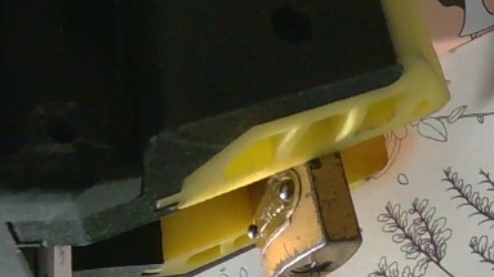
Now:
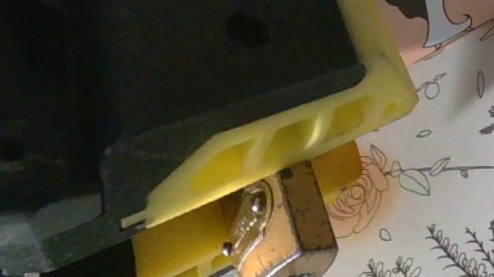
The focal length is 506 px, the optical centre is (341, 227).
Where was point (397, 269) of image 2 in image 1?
[413, 210]
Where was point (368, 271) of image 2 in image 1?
[385, 212]
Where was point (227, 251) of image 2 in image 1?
moved
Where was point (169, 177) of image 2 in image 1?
moved
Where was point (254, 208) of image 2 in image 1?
moved
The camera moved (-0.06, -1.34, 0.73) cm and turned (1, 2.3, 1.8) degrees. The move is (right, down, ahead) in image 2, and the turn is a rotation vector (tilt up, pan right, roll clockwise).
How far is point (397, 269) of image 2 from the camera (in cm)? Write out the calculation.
In image 1: (413, 210)
Lens distortion: small
With the camera's turn undone = (413, 210) rotated by (-1, -2.3, -1.8) degrees = (392, 217)
Shift in y = 217 - 269 = -52 px
Pixels from centre = 217 - 227 = -10 px
Depth = (focal length * move down - pixels from centre * move ahead) / shift = (506 * (-1.34) - (-10) * 0.73) / (-52) = (-678.04 - (-7.3)) / (-52) = -670.74 / (-52) = 12.9 cm
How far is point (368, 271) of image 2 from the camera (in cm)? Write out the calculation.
In image 1: (385, 212)
Lens distortion: small
With the camera's turn undone = (385, 212) rotated by (-1, -2.3, -1.8) degrees = (364, 220)
Shift in y = 220 - 271 = -51 px
Pixels from centre = 220 - 227 = -7 px
Depth = (focal length * move down - pixels from centre * move ahead) / shift = (506 * (-1.34) - (-7) * 0.73) / (-51) = (-678.04 - (-5.11)) / (-51) = -672.93 / (-51) = 13.2 cm
